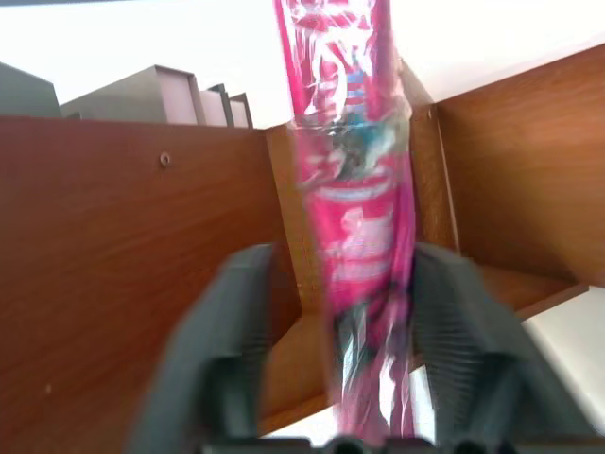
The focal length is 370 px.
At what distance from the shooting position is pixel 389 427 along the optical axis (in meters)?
0.098

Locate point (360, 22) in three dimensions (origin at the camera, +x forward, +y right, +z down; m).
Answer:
(0.084, 0.013, -0.047)

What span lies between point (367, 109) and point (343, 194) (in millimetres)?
20

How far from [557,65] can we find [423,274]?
0.825ft

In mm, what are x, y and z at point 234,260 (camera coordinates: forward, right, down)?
(93, -17, 8)

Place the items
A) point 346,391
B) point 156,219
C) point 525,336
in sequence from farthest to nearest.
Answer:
point 156,219, point 346,391, point 525,336

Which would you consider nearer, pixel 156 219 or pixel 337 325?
pixel 337 325

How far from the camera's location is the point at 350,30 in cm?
8.4

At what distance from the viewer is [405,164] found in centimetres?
9.1

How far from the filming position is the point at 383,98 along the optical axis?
8.7 centimetres

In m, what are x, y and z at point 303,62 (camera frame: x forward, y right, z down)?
(0.087, 0.000, -0.039)

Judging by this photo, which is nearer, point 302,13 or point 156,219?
point 302,13

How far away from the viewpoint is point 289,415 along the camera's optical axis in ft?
0.568

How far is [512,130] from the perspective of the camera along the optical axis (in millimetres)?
301

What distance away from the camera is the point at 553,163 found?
0.905 feet

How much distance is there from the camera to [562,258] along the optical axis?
11.30 inches

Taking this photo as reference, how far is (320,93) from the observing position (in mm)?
87

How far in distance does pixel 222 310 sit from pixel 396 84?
6.5 centimetres

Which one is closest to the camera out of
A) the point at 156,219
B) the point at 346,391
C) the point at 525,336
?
the point at 525,336

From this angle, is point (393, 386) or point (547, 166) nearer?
point (393, 386)

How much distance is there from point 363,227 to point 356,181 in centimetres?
1.1

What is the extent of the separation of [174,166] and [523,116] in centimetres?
26.7

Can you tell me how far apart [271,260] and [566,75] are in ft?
0.881
